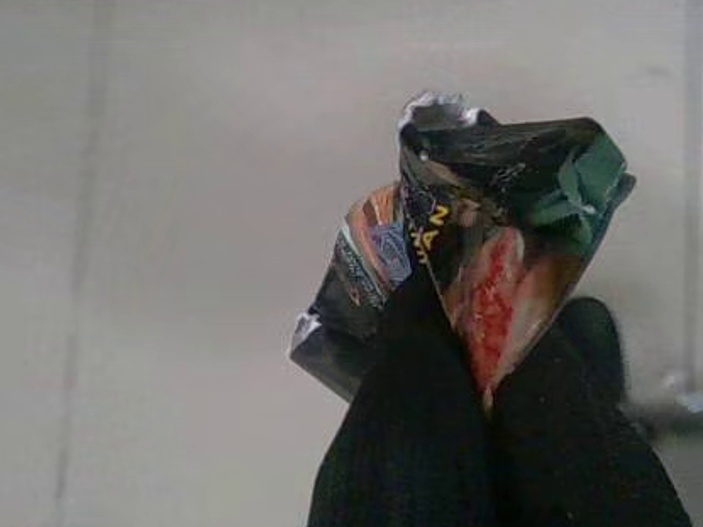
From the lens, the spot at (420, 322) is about 74 millimetres away.
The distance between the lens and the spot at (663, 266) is 575 millimetres.
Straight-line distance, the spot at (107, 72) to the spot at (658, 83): 504 millimetres.
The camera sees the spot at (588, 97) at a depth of 593 millimetres.
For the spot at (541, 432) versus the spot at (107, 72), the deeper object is the spot at (107, 72).
